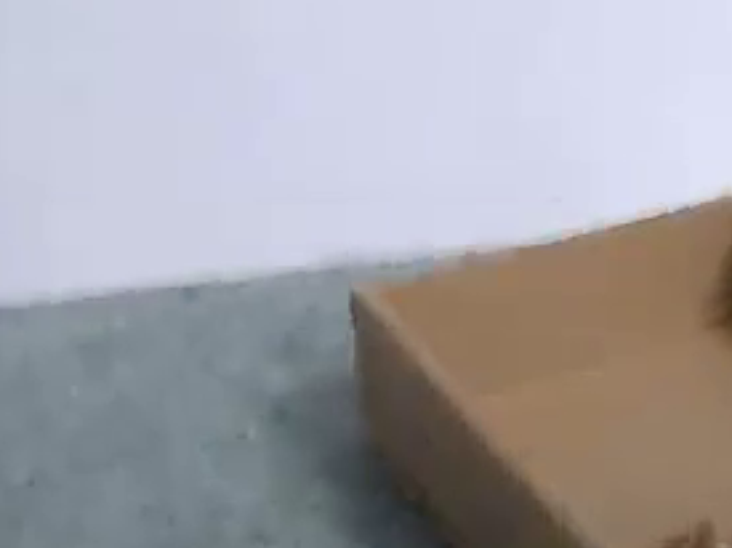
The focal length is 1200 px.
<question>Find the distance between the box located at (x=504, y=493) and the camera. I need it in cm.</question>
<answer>27.4 centimetres.</answer>
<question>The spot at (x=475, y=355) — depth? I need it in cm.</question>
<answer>37.3 centimetres.</answer>
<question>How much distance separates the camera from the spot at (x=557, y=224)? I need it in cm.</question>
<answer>48.3 centimetres.</answer>
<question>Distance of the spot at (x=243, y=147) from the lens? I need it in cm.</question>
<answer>45.9 centimetres.</answer>
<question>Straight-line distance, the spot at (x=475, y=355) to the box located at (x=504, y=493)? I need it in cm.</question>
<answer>10.2 centimetres.</answer>
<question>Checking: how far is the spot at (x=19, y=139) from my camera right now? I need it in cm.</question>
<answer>45.1 centimetres.</answer>
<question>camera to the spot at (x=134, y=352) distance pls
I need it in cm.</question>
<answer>42.6 centimetres.</answer>
